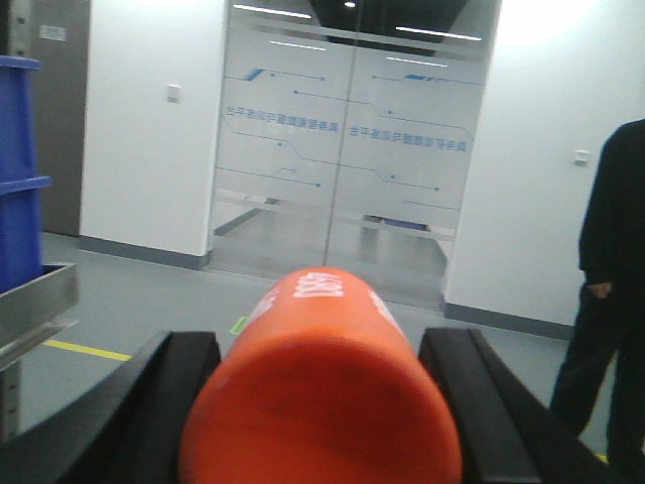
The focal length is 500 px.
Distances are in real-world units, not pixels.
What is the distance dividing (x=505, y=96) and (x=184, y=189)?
2246 millimetres

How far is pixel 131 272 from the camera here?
3.422 metres

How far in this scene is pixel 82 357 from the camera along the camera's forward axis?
2171 millimetres

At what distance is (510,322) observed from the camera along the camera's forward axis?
335.3 cm

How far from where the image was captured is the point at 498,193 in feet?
10.922

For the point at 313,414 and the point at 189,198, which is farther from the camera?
the point at 189,198

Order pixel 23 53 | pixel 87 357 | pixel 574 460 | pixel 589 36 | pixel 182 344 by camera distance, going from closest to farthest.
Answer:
pixel 574 460 < pixel 182 344 < pixel 23 53 < pixel 87 357 < pixel 589 36

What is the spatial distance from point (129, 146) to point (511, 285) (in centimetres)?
280.7

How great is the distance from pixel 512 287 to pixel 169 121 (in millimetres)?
2608

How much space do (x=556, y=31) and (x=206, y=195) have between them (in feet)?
8.257

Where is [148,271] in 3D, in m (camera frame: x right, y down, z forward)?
(-1.125, 0.359, 3.462)

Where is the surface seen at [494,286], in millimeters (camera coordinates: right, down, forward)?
(1244, 454, 3390)

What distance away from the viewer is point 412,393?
8.2cm

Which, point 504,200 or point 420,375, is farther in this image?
point 504,200

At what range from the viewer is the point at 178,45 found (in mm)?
3393

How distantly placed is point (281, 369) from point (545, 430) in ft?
0.140

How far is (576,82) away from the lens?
10.318 feet

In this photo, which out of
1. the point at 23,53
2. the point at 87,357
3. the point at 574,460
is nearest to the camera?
the point at 574,460

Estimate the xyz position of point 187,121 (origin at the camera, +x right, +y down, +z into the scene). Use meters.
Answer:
(-0.854, -0.685, 3.466)

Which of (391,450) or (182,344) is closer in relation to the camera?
(391,450)

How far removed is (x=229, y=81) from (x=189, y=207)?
932 mm

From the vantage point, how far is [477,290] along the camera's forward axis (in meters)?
3.401

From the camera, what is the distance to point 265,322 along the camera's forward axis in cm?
9.7
